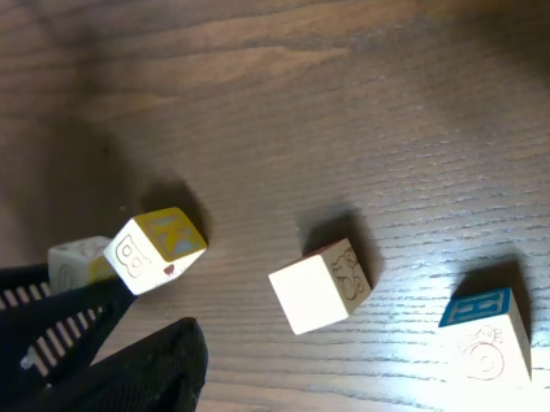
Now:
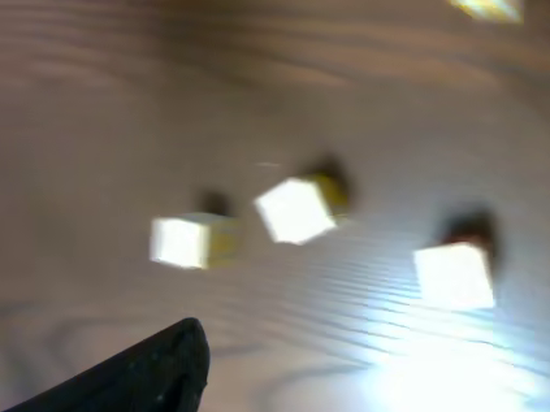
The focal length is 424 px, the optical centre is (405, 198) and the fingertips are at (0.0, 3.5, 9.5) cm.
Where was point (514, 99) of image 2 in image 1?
[342, 77]
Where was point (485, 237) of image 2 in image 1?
[352, 240]
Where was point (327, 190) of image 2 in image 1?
[162, 227]
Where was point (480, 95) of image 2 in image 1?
[307, 80]
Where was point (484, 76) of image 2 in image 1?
[305, 56]
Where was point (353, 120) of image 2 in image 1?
[185, 139]
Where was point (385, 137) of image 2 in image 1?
[221, 149]
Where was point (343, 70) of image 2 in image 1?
[163, 86]
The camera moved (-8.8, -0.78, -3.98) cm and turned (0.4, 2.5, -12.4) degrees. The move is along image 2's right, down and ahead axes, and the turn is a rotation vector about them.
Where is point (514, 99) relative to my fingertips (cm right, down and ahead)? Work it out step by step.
In image 1: (342, 77)
Lens distortion: small
With the camera's turn undone = (342, 77) rotated by (-0.4, -2.5, 12.4) degrees = (351, 67)
Disparity in x = 351 − 514 = -163 px
Pixels from centre = 351 − 405 = -54 px
Depth = (focal length × move right − pixels from centre × move ahead) / disparity = (424 × (-8.8) − (-54) × (-3.98)) / (-163) = (-3731.2 − 214.92) / (-163) = -3946.12 / (-163) = 24.2 cm
Right of the camera = (x − centre x) × depth / focal length = (514 − 405) × 24.2 / 424 = 6.2 cm
Down from the camera = (y − centre y) × depth / focal length = (99 − 198) × 24.2 / 424 = -5.7 cm
From the fingertips = (right, down, depth) − fingertips = (6.2, -5.7, 24.2) − (0.0, 3.5, 9.5) = (6.2, -9.2, 14.7) cm
If I closed now, would that point be between the fingertips? no
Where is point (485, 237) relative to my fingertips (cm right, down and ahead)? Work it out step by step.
In image 1: (352, 240)
Lens distortion: small
With the camera's turn undone = (352, 240) rotated by (-0.4, -2.5, 12.4) degrees = (325, 229)
Disparity in x = 325 − 485 = -160 px
Pixels from centre = 325 − 405 = -80 px
Depth = (focal length × move right − pixels from centre × move ahead) / disparity = (424 × (-8.8) − (-80) × (-3.98)) / (-160) = (-3731.2 − 318.4) / (-160) = -4049.6 / (-160) = 25.3 cm
Right of the camera = (x − centre x) × depth / focal length = (485 − 405) × 25.3 / 424 = 4.8 cm
Down from the camera = (y − centre y) × depth / focal length = (237 − 198) × 25.3 / 424 = 2.3 cm
From the fingertips = (right, down, depth) − fingertips = (4.8, 2.3, 25.3) − (0.0, 3.5, 9.5) = (4.8, -1.2, 15.8) cm
If I closed now, would that point be between the fingertips? no
